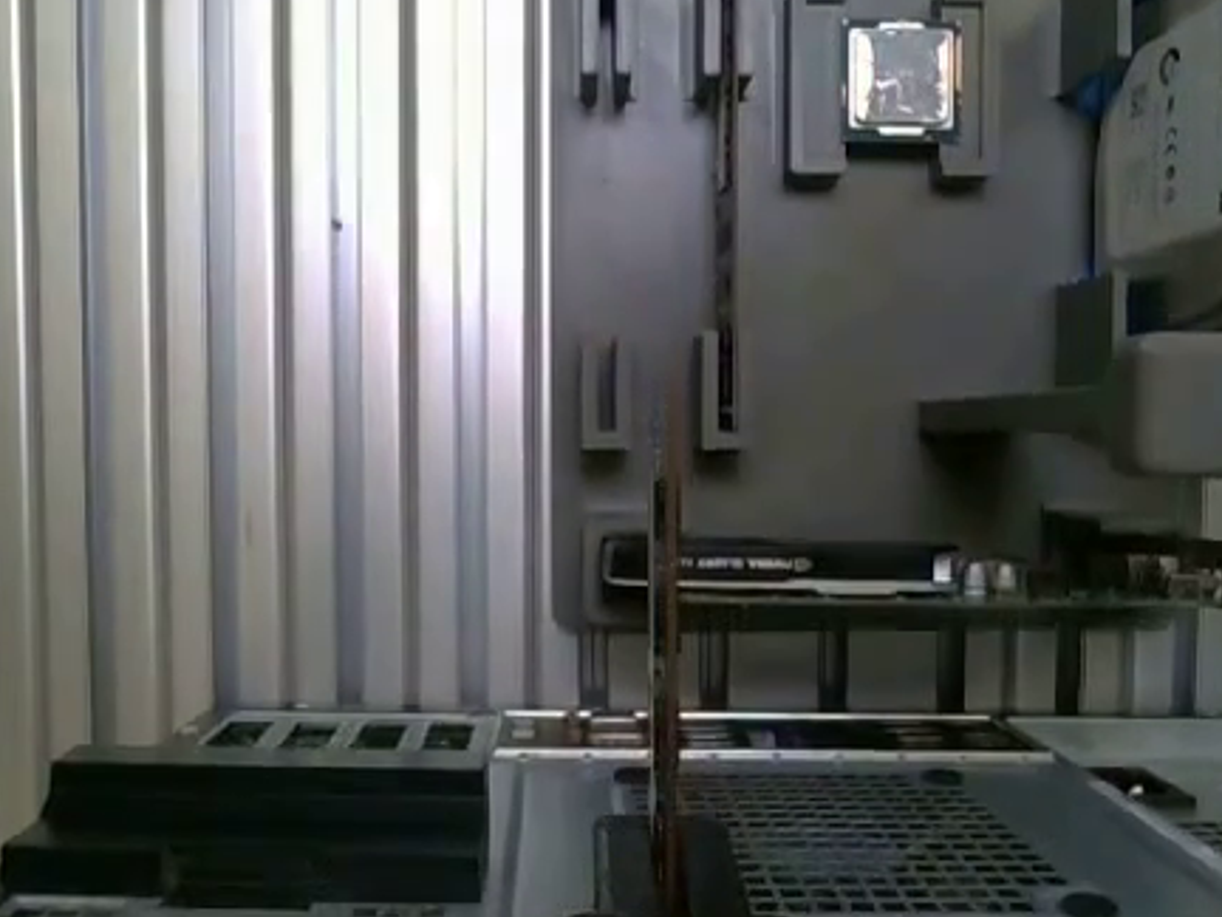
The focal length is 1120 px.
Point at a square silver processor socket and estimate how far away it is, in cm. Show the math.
Position in the image: (903, 97)
Opposite edges: (899, 143), (903, 21)
Size in pixels = √((903 − 899)² + (143 − 21)²) = 122 px
Actual size ≈ 3.6 cm
Distance from the camera = focal length × actual size / size in pixels = 1120 × 3.6 / 122 = 33.0 cm
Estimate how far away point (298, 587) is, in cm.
35.5
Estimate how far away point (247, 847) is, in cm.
21.3
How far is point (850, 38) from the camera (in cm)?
33.7
